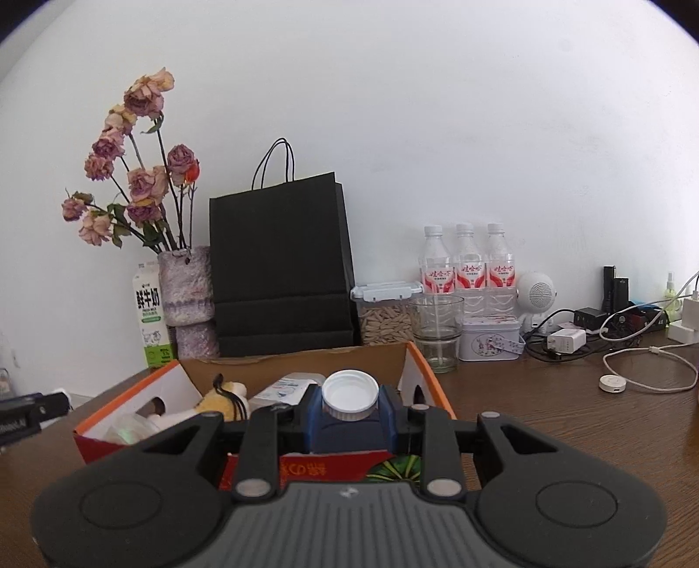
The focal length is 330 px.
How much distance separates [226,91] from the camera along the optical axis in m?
0.591

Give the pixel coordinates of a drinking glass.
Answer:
(436,330)

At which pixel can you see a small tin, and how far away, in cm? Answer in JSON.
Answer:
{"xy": [492, 341], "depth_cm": 49.0}

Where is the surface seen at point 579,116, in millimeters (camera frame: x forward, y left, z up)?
(499, -526, 457)

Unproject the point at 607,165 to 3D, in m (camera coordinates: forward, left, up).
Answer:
(0.511, -0.594, 0.347)

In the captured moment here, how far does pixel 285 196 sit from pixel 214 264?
0.591ft

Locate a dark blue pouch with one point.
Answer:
(350, 435)

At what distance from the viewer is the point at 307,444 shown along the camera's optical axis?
0.296ft

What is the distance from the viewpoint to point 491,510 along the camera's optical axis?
1.82 inches

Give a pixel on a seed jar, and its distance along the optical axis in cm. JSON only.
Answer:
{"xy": [385, 313], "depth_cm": 53.3}

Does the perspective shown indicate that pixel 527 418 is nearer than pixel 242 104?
Yes

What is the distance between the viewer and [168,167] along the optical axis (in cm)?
45.6

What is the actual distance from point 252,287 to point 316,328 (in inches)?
5.38

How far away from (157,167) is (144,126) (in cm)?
35.9

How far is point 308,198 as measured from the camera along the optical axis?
0.513 m

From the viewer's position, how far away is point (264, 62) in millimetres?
567

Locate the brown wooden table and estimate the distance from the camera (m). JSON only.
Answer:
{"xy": [568, 415], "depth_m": 0.292}

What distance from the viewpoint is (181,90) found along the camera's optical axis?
0.600 m

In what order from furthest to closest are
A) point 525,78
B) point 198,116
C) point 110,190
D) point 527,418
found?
1. point 110,190
2. point 198,116
3. point 525,78
4. point 527,418

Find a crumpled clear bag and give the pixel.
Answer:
(127,431)

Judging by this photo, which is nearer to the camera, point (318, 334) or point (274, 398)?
point (274, 398)

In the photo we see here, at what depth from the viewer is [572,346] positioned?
1.484 feet

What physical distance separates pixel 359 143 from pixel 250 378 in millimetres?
487
